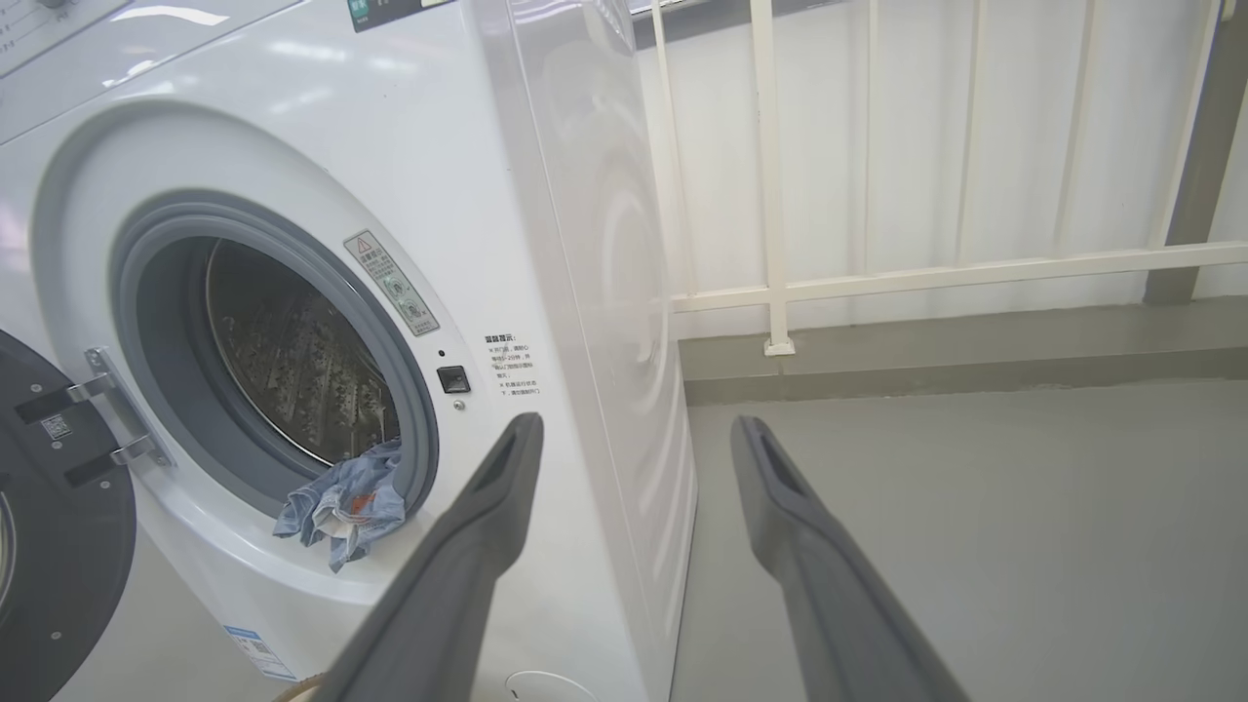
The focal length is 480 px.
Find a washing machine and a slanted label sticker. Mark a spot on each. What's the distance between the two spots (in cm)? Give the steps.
Washing machine: pixel (331, 245), depth: about 34.4 cm
Slanted label sticker: pixel (513, 367), depth: about 32.5 cm
Offset across the image: about 16.3 cm
Depth offset = 34.4 - 32.5 = 1.9 cm
Straight-line distance = sqrt(offset across the image^2 + depth offset^2) = sqrt(16.3^2 + 1.9^2) = 16.4 cm
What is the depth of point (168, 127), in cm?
31.5
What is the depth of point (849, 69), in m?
0.945
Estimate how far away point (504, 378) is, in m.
0.331
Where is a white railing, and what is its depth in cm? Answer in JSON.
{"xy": [1158, 256], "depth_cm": 93.8}
